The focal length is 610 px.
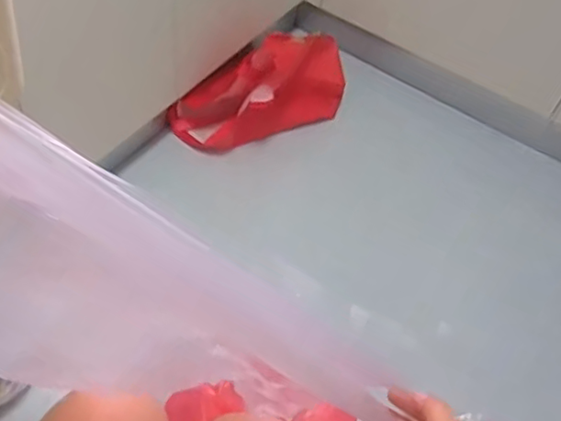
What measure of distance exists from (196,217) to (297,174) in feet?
0.834

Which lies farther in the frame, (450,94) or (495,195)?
(450,94)

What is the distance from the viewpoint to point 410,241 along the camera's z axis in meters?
1.417

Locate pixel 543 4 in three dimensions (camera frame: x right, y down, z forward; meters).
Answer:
(0.531, -0.415, 1.350)

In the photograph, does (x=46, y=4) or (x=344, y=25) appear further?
(x=344, y=25)

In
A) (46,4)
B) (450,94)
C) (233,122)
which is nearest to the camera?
(46,4)

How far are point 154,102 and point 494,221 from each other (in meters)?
0.777

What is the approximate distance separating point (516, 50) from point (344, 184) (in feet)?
1.507

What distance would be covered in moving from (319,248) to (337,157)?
0.214 metres

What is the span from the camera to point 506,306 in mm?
1379

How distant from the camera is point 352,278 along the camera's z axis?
4.697ft

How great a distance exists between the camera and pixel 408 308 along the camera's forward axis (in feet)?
4.606

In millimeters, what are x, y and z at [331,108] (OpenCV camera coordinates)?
(117, -237, 1484)

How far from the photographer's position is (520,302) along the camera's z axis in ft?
4.522

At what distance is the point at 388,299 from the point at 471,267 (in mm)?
192

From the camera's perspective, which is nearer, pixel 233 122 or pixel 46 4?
pixel 46 4

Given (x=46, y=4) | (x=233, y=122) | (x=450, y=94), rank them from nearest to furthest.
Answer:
(x=46, y=4), (x=233, y=122), (x=450, y=94)

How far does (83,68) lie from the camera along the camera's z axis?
103.7 centimetres

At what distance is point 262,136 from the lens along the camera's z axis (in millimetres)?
1403

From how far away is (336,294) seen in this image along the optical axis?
1437mm

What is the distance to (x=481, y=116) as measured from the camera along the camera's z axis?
58.74 inches

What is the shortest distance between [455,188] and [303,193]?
336 millimetres

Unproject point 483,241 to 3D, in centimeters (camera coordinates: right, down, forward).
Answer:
(44.5, 7.3, 139.5)
